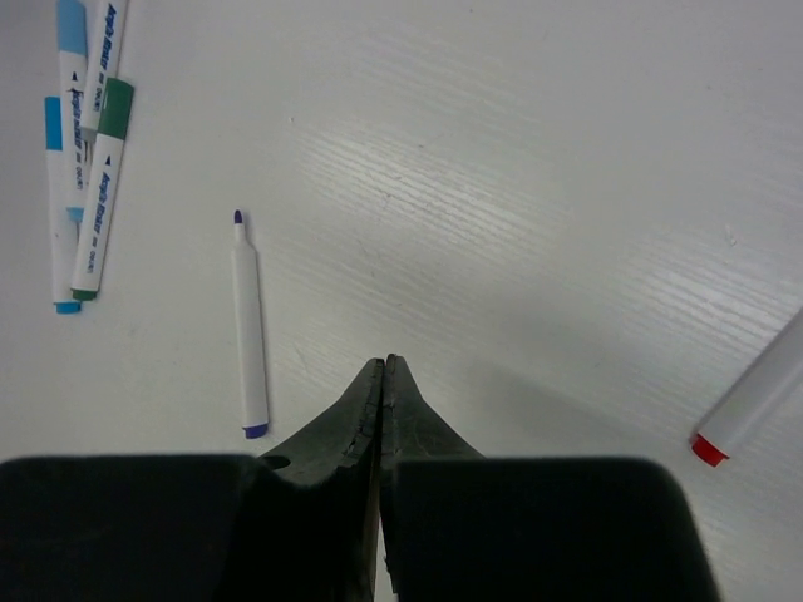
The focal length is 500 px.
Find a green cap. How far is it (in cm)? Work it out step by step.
Location: (116, 113)
Edges: (111, 136), (121, 80)
Apparent size = √((121 - 111)² + (136 - 80)²) = 57 px
Real size ≈ 3.0 cm
Depth = focal length × real size / apparent size = 500 × 3.0 / 57 = 26.3 cm
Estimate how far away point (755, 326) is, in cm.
17.7
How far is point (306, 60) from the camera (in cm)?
23.1
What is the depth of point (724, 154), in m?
0.178
